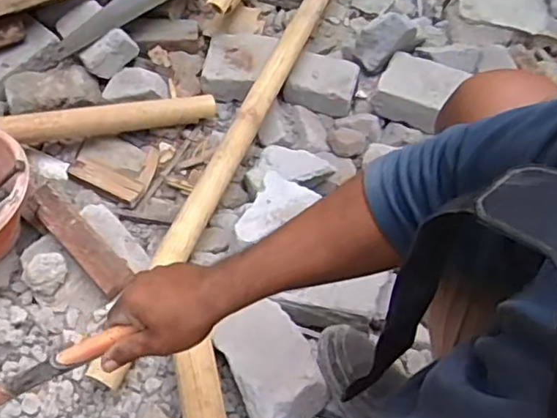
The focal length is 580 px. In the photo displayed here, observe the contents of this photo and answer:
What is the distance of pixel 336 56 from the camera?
1.31m

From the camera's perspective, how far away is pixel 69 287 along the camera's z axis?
0.94 metres

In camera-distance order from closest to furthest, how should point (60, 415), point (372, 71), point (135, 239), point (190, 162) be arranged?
point (60, 415), point (135, 239), point (190, 162), point (372, 71)

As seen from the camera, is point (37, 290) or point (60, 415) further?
point (37, 290)

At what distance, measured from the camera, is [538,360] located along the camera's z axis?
0.958ft

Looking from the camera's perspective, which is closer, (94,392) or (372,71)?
(94,392)

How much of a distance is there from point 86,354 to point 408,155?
1.197 feet

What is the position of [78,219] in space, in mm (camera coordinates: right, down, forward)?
(-345, 18, 965)

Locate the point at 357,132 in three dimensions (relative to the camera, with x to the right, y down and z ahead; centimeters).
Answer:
(16.2, -16.2, 123.1)

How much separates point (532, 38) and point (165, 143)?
0.89 metres

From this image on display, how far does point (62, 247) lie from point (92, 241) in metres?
0.06

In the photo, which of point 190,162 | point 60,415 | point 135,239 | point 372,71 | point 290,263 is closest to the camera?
point 290,263

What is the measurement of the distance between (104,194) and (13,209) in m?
0.24

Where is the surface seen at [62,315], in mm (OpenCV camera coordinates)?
(-351, 172, 915)

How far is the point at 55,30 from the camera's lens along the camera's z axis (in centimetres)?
123.9

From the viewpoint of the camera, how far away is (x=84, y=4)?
126.4cm

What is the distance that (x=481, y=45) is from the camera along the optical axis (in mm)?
1328

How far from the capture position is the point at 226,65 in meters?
1.22

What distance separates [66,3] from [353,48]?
672 millimetres

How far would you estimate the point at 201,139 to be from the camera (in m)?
1.20

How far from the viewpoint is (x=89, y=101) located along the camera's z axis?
1178 millimetres

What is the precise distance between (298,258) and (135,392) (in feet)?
1.46

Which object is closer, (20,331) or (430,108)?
(20,331)
